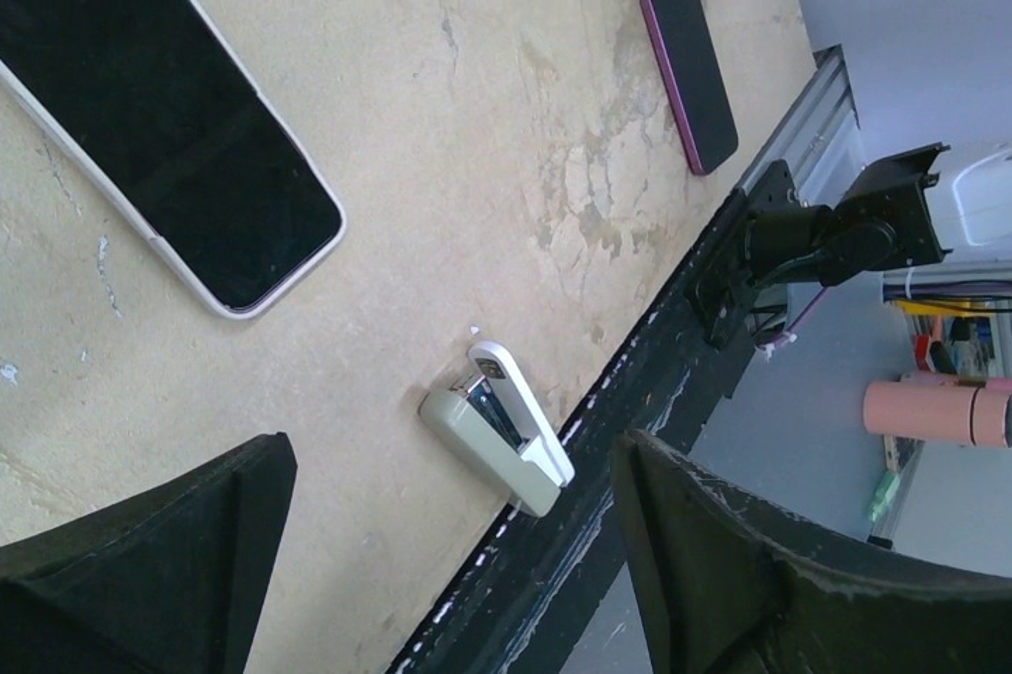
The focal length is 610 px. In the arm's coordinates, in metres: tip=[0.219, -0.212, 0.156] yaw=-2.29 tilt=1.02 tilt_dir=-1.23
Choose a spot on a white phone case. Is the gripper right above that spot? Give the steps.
White phone case: pixel (93, 172)
Where the gripper would land: (253, 399)
Error right in the picture ≈ -0.062 m
Error up in the picture ≈ 0.085 m
Picture right, in the arm's axes = (cos(yaw), sin(yaw)) = (cos(-2.29), sin(-2.29)) = (-0.659, -0.752)
Picture up, in the arm's axes = (-sin(yaw), cos(yaw)) = (0.752, -0.659)
Move = error right × picture right + error up × picture up = -0.062 × (-0.659, -0.752) + 0.085 × (0.752, -0.659) = (0.105, -0.009) m
Goal = tip + move = (0.219, -0.212) + (0.105, -0.009) = (0.324, -0.221) m
Length of the move = √(0.105² + (-0.009)²) = 0.105 m
Lined up (within 0.02 m)? 0.105 ≥ 0.02, so no
